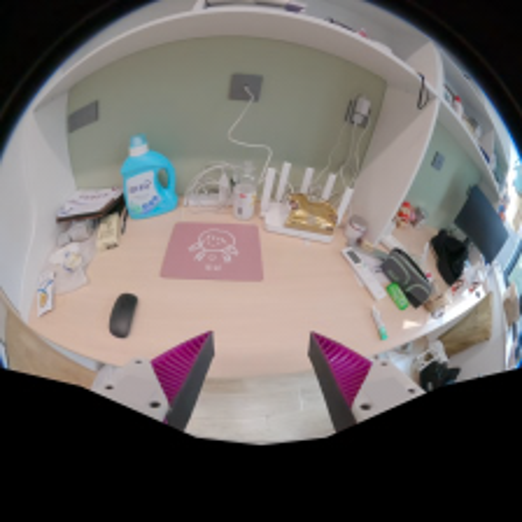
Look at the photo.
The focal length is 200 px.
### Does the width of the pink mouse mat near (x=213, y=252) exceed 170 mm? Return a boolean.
true

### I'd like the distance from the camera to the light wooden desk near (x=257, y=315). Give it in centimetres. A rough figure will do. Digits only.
44

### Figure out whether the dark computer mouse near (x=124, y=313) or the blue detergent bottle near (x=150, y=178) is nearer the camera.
dark computer mouse

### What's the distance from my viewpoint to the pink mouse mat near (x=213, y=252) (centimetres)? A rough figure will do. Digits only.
53

